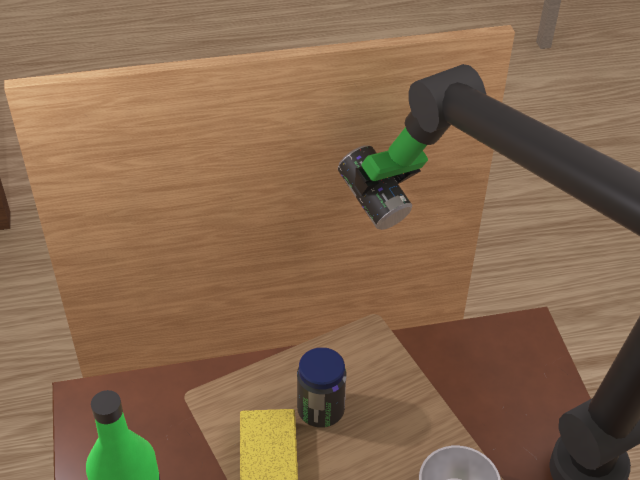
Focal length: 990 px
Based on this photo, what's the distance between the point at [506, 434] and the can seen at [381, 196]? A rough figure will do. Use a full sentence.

Measured point to point, the point at [506, 434] and the can seen at [381, 196] are 0.4 m apart.

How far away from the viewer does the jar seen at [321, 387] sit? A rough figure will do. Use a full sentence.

The range from the camera to the jar seen at [321, 387] is 1.3 m.

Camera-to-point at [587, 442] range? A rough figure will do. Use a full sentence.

The picture puts the point at [587, 442] at a depth of 1.2 m.

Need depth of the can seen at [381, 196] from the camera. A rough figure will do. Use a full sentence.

Looking through the camera, the can seen at [381, 196] is about 1.5 m away.

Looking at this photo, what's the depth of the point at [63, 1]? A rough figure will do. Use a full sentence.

The camera depth at the point at [63, 1] is 3.3 m.

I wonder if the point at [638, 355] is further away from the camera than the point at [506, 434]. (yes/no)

no

